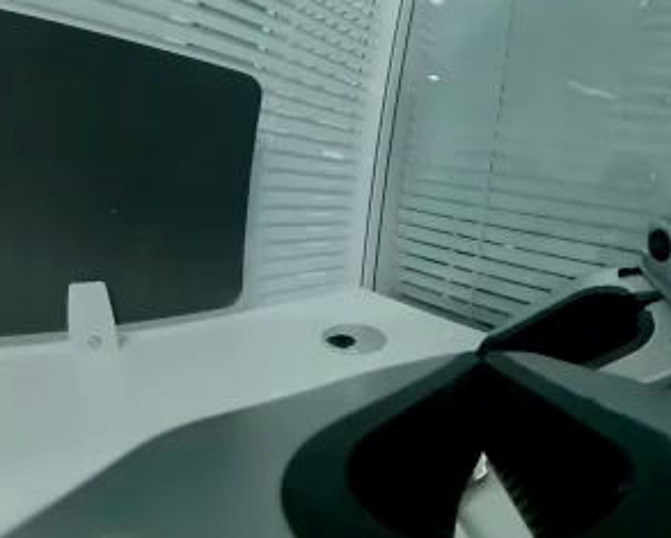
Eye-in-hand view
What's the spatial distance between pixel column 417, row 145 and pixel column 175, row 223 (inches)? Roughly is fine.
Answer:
14
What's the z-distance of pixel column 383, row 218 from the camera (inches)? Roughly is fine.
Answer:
22
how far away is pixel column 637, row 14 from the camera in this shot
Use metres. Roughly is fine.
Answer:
0.22
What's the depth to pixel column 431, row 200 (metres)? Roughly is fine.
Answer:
0.49
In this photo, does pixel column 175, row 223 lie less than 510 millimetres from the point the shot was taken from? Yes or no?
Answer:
Yes.
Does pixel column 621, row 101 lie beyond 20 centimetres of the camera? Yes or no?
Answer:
Yes.
